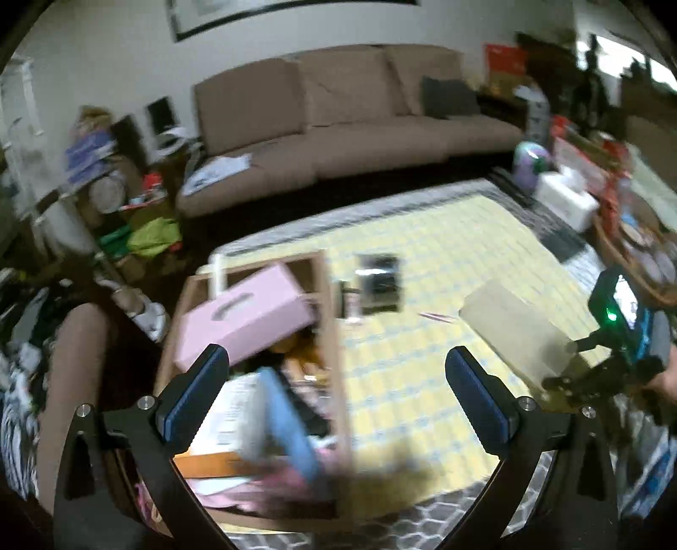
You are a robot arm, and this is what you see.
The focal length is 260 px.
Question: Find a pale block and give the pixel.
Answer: column 521, row 326

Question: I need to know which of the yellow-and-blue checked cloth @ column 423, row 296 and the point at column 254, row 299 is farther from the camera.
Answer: I'd go with the yellow-and-blue checked cloth @ column 423, row 296.

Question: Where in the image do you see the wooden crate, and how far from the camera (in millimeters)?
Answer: column 334, row 339, 289mm

